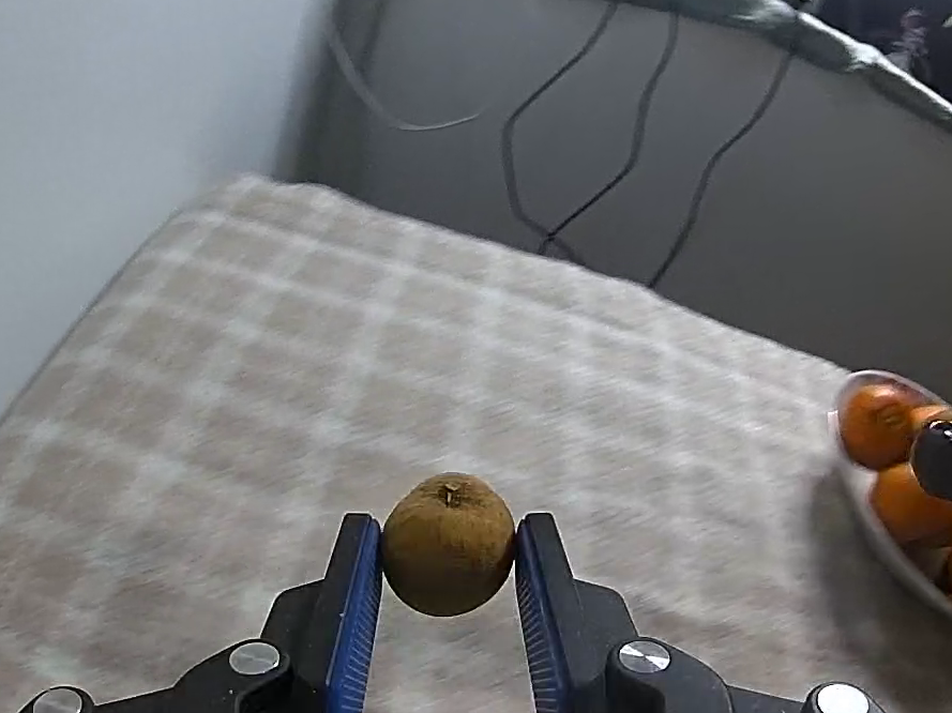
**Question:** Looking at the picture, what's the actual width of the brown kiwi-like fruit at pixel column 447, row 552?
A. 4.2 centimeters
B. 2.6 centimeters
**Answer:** B

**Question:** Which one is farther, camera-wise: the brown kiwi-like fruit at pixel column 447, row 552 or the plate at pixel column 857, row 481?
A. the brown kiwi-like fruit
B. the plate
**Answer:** B

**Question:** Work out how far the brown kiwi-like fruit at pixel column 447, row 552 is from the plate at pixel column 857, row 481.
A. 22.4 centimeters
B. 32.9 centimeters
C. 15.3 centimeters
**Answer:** A

